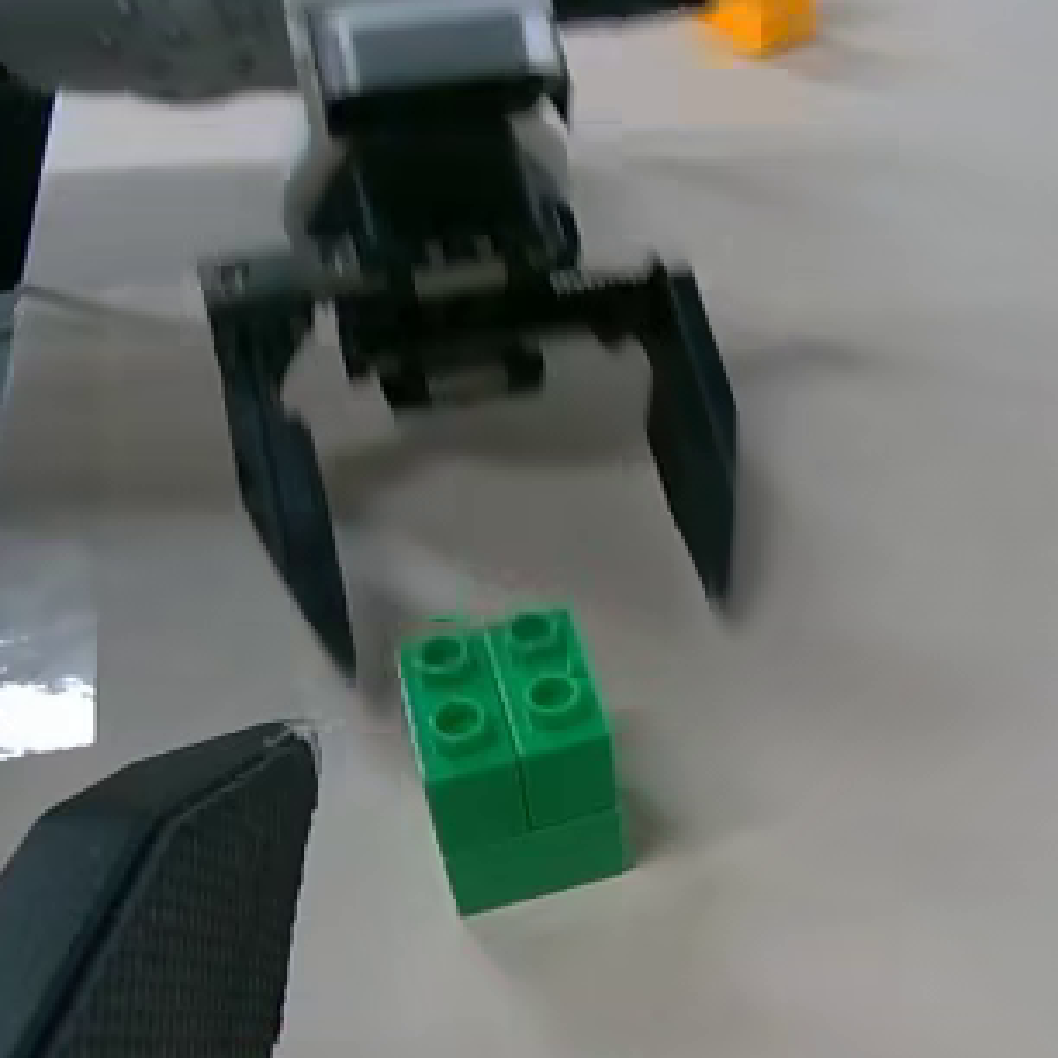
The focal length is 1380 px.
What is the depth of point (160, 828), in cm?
7.4
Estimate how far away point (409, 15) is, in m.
0.242
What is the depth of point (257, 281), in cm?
27.5
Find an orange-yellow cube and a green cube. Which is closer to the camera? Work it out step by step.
Orange-yellow cube: pixel (765, 19), depth: about 46.9 cm
Green cube: pixel (558, 724), depth: about 21.0 cm
Depths: 21.0 < 46.9
Answer: green cube
